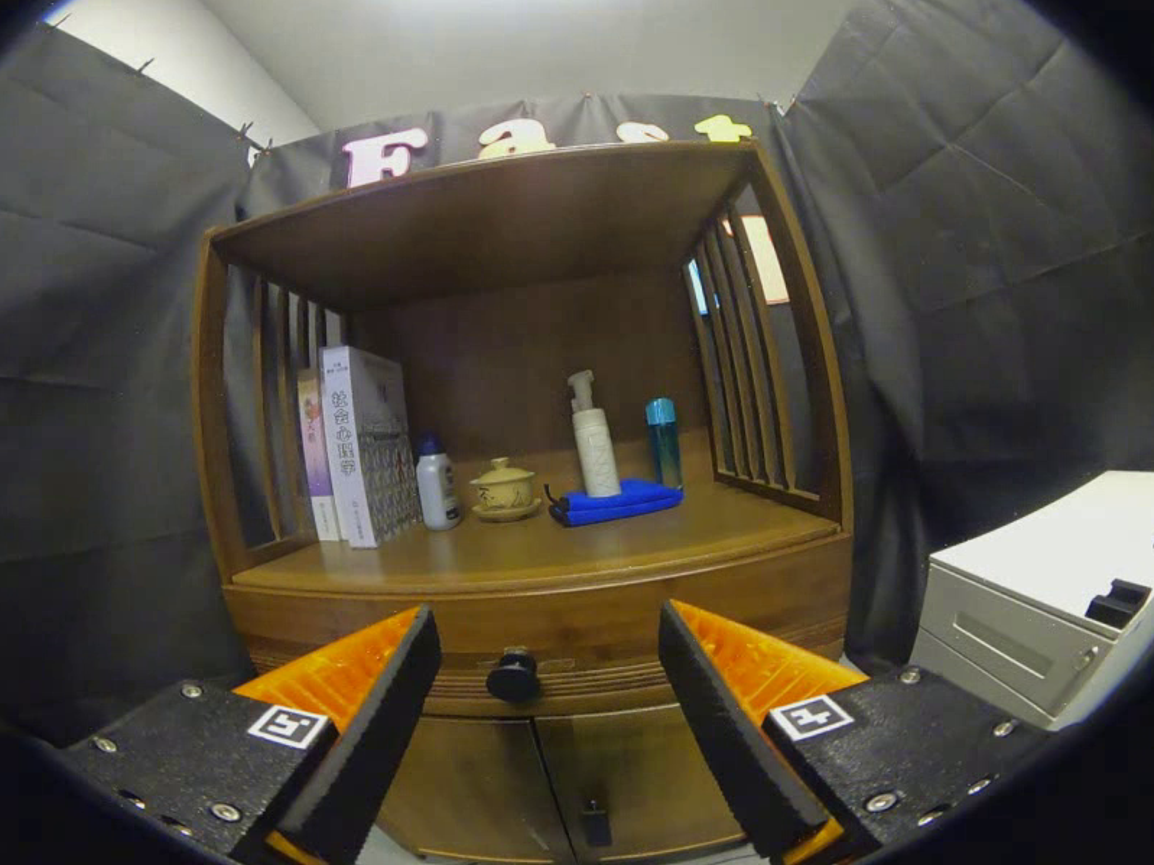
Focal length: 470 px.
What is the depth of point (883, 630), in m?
0.870
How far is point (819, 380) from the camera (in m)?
0.320
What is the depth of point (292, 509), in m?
0.480
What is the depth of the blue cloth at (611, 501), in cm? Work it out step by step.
Physical size ≈ 14.4 cm
Endpoints: (552, 513), (678, 488)
Apparent size = √((678 − 552)² + (513 − 488)²) = 128 px
Distance = focal length × physical size ÷ apparent size = 470 × 14.4 ÷ 128 = 52.9 cm
